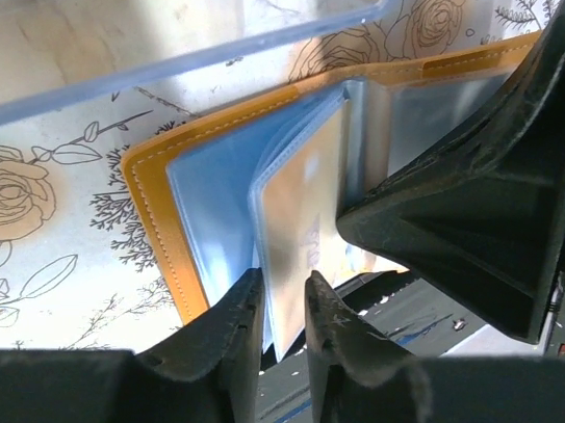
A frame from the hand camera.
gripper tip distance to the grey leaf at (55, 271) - 7.1 cm
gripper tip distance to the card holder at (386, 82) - 7.2 cm
